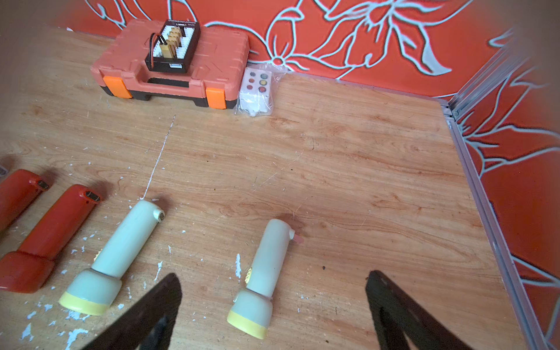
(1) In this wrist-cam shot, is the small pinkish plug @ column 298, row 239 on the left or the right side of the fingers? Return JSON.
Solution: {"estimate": "right"}
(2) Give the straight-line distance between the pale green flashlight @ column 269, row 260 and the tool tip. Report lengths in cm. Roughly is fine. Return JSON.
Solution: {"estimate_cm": 16}
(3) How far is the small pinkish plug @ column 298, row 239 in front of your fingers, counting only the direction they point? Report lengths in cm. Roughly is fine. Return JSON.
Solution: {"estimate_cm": 14}
